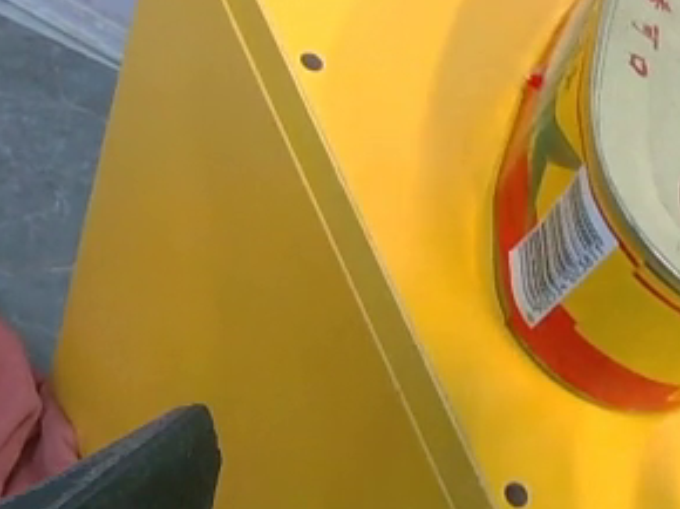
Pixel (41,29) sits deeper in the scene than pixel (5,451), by 18.6 centimetres.
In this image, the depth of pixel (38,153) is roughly 57.7 centimetres.
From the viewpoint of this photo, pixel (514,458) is 17.0 centimetres away.
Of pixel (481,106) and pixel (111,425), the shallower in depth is pixel (481,106).
